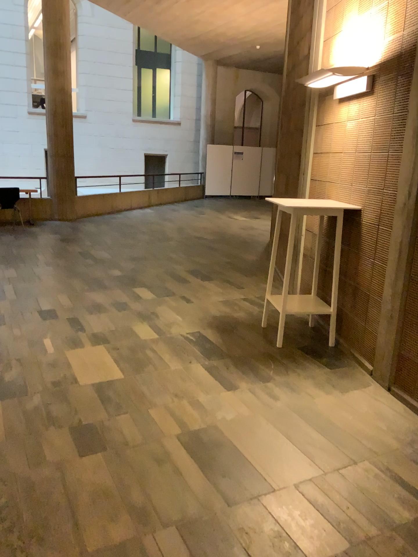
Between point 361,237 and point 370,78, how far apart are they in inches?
45.3

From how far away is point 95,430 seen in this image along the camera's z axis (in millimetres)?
2561

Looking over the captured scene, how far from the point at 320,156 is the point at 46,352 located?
9.87 ft

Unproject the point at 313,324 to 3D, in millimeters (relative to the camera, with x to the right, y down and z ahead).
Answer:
(960, 439, 4297)

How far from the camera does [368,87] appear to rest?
3393mm

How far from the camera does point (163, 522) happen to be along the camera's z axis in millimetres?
1952

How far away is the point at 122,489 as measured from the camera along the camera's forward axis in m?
2.13

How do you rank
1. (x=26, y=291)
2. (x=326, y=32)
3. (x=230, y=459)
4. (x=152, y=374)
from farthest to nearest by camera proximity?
(x=26, y=291), (x=326, y=32), (x=152, y=374), (x=230, y=459)

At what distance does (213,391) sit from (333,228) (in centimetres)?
177

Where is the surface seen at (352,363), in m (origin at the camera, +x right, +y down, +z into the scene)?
(1.10, 0.67, 3.57)

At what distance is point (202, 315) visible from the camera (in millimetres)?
4488

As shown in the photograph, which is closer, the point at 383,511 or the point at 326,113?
the point at 383,511

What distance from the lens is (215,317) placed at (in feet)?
14.6

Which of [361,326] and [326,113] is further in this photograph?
[326,113]

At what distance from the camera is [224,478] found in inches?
88.1

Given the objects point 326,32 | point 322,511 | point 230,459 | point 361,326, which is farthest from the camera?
point 326,32

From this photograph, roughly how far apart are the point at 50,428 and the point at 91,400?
1.14 feet

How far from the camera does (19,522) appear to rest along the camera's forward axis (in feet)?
6.30

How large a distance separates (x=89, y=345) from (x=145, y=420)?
119 cm

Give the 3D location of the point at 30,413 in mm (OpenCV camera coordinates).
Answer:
(-1047, 797, 2705)

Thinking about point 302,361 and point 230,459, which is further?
point 302,361

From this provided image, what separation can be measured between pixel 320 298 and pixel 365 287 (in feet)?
2.28

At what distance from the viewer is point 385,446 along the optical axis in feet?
8.36
